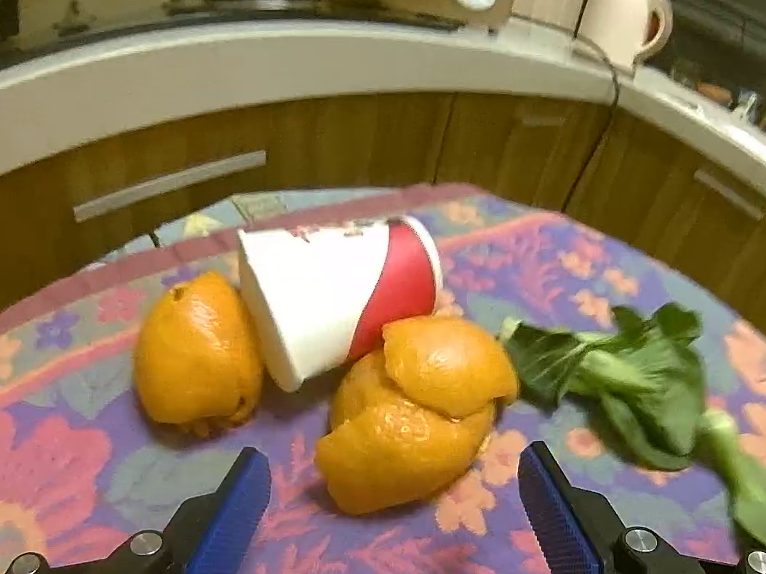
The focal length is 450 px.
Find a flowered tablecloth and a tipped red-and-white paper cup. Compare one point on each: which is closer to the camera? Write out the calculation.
Flowered tablecloth: at (33, 513), depth ≈ 11.8 cm
Tipped red-and-white paper cup: at (338, 295), depth ≈ 16.2 cm
Compare the depths: 11.8 < 16.2
Closer: flowered tablecloth
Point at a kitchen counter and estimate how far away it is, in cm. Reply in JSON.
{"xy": [251, 70], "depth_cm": 24.1}
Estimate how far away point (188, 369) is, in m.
0.141
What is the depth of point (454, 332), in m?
0.157
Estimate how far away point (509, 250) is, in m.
0.283
